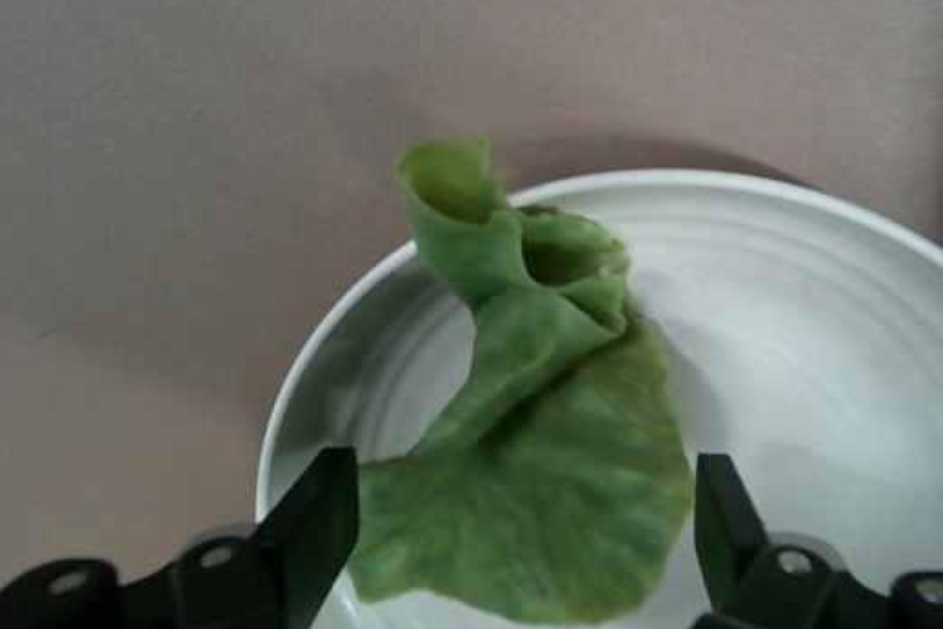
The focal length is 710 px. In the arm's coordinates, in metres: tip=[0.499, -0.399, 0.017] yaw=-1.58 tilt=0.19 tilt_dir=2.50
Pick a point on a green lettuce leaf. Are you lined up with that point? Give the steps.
Green lettuce leaf: pixel (531, 426)
Where the gripper would land: (531, 481)
Gap right in the image ≈ 0.001 m
Gap up in the image ≈ 0.017 m
Image right, in the arm's axes = (cos(yaw), sin(yaw)) = (cos(-1.58), sin(-1.58)) = (-0.009, -1.000)
Image up, in the arm's axes = (-sin(yaw), cos(yaw)) = (1.000, -0.009)
Move = gap right × image right + gap up × image up = 0.001 × (-0.009, -1.000) + 0.017 × (1.000, -0.009) = (0.017, -0.001) m
New position = tip + move = (0.499, -0.399) + (0.017, -0.001) = (0.516, -0.400) m
Length of the move = √(0.017² + (-0.001)²) = 0.017 m
Lined up (within 0.02 m)? 0.017 < 0.02, so yes
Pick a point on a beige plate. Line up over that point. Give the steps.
Beige plate: pixel (856, 369)
Where the gripper would land: (531, 481)
Gap right in the image ≈ 0.075 m
Gap up in the image ≈ 0.029 m
Image right, in the arm's axes = (cos(yaw), sin(yaw)) = (cos(-1.58), sin(-1.58)) = (-0.009, -1.000)
Image up, in the arm's axes = (-sin(yaw), cos(yaw)) = (1.000, -0.009)
Move = gap right × image right + gap up × image up = 0.075 × (-0.009, -1.000) + 0.029 × (1.000, -0.009) = (0.028, -0.075) m
New position = tip + move = (0.499, -0.399) + (0.028, -0.075) = (0.527, -0.474) m
Length of the move = √(0.028² + (-0.075)²) = 0.080 m
Lined up before the move (within 0.02 m)? 0.080 ≥ 0.02, so no
